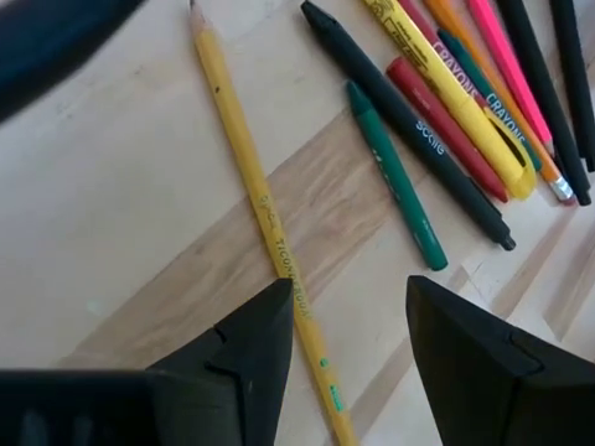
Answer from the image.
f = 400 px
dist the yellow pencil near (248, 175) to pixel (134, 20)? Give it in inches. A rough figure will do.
2

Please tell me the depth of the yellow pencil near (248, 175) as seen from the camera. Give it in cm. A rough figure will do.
14

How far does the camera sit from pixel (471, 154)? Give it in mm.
181

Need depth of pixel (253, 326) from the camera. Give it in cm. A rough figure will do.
7

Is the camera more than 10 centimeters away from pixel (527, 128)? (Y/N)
Y

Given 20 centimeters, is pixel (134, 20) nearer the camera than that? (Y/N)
Y

